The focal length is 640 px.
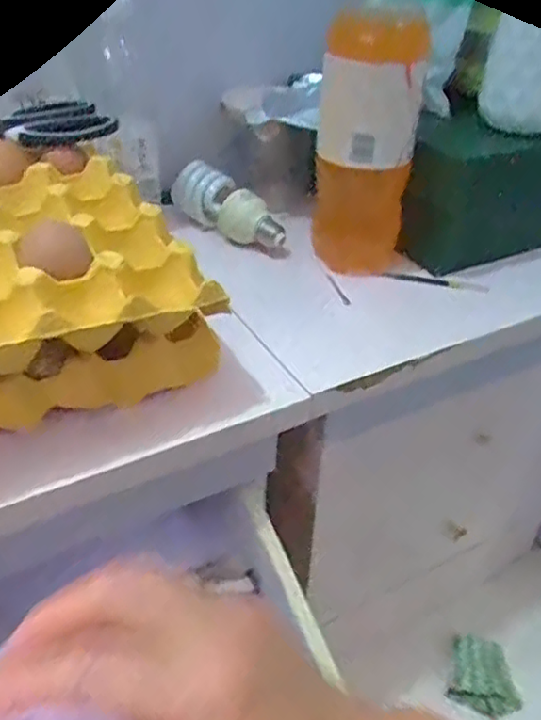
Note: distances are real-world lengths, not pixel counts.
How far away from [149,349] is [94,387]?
0.046 meters

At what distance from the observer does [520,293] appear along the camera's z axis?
962 millimetres

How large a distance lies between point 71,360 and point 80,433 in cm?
5.6

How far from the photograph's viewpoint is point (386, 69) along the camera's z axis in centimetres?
51.4

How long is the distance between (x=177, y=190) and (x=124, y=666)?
573 millimetres

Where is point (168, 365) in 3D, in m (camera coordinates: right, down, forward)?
(-0.074, 0.004, 0.463)

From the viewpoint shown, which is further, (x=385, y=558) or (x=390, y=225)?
(x=385, y=558)

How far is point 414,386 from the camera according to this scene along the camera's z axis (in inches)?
28.13

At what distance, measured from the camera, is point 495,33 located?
58.5 centimetres

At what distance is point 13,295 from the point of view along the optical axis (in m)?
0.379

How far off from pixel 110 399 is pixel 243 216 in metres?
0.256

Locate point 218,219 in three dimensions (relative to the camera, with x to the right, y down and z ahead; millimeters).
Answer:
(-54, -145, 658)

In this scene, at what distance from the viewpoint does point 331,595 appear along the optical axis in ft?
2.746

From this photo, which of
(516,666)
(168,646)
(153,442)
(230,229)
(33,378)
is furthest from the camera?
(516,666)

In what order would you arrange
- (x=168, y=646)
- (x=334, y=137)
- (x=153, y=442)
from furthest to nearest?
(x=334, y=137) → (x=153, y=442) → (x=168, y=646)

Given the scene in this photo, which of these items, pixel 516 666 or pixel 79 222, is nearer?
pixel 79 222

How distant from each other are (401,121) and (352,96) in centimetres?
4.8

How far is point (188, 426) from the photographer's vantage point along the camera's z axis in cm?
48.3

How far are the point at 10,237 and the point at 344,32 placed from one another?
0.357 metres

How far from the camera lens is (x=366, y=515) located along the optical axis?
2.742 ft

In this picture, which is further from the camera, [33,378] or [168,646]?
[33,378]

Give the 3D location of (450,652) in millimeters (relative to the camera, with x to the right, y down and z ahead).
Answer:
(230, 376, 813)

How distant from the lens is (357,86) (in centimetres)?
53.0
